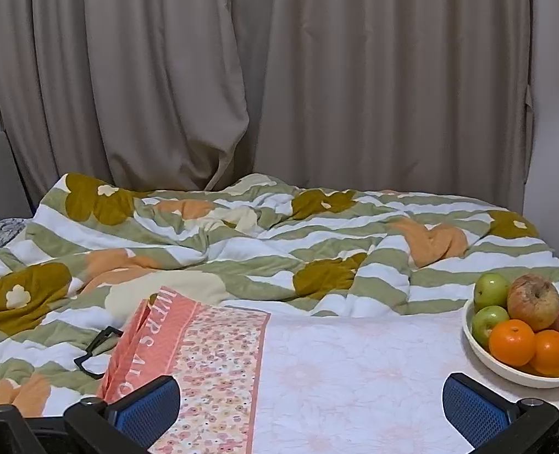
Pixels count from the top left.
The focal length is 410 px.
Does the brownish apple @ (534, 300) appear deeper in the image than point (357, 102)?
No
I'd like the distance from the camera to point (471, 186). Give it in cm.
About 161.1 centimeters
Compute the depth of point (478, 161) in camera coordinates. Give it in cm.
About 155.3 centimeters
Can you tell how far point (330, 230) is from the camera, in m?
About 1.190 meters
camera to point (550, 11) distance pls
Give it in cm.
About 108.5 centimeters
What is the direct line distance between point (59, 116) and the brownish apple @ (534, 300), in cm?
About 167.5 centimeters
